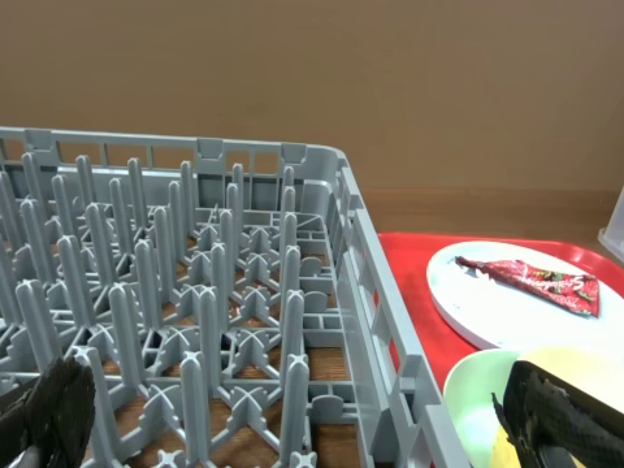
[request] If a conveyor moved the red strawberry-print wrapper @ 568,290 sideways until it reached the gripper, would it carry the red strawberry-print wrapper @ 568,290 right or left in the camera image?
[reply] Left
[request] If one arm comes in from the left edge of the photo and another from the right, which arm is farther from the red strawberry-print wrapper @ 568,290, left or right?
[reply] Left
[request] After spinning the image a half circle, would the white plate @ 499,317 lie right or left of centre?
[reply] Left
